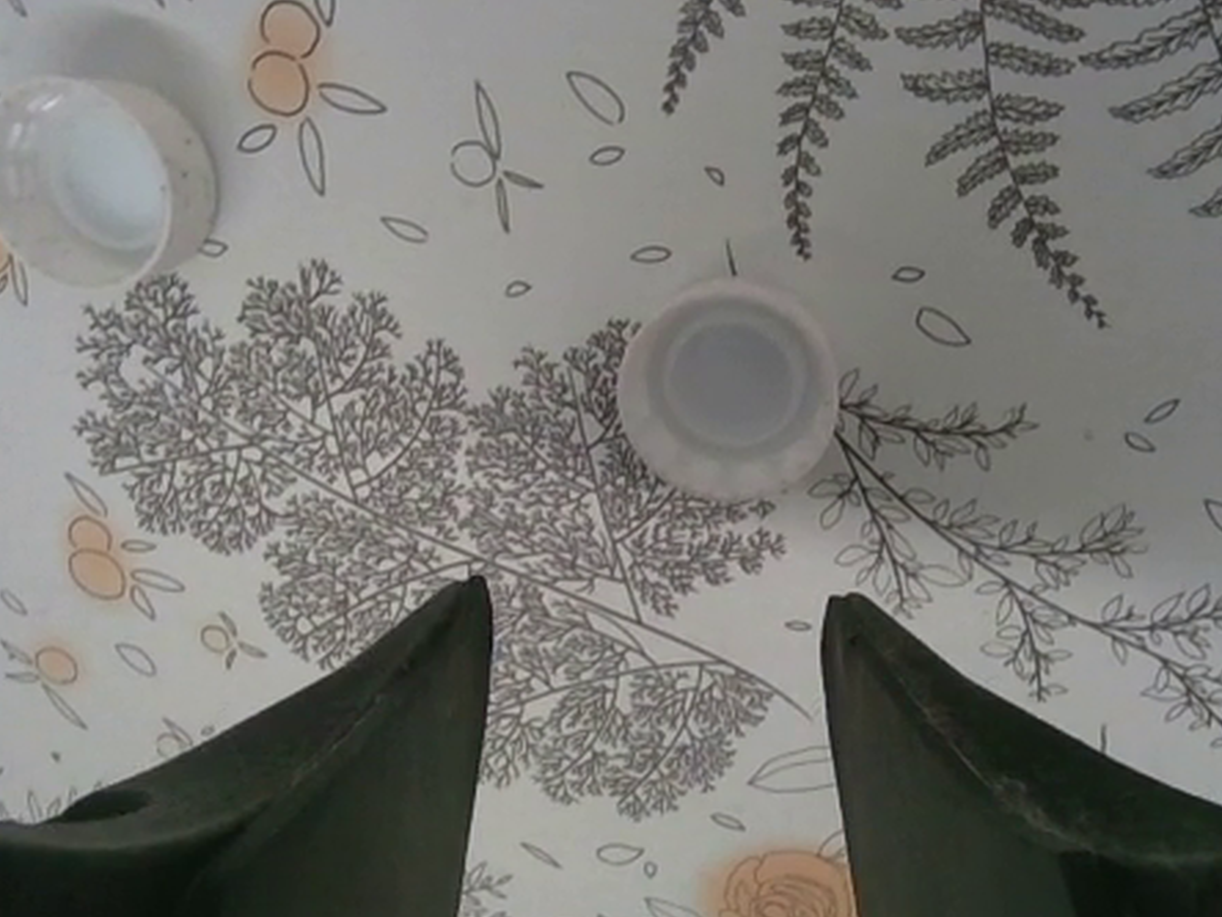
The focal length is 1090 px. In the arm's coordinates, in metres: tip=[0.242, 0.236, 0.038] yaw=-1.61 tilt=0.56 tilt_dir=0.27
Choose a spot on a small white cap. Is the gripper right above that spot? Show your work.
Small white cap: at (727, 378)
Going straight down, the gripper lands at: (690, 533)
Gap right in the image ≈ 0.005 m
Gap up in the image ≈ 0.026 m
Image right, in the arm's axes = (cos(yaw), sin(yaw)) = (cos(-1.61), sin(-1.61)) = (-0.039, -0.999)
Image up, in the arm's axes = (-sin(yaw), cos(yaw)) = (0.999, -0.039)
Move = gap right * image right + gap up * image up = 0.005 * (-0.039, -0.999) + 0.026 * (0.999, -0.039) = (0.026, -0.006) m
Goal = tip + move = (0.242, 0.236) + (0.026, -0.006) = (0.268, 0.230) m
Length of the move = sqrt(0.026^2 + (-0.006)^2) = 0.027 m
Lined up (within 0.02 m)? 0.027 >= 0.02, so no
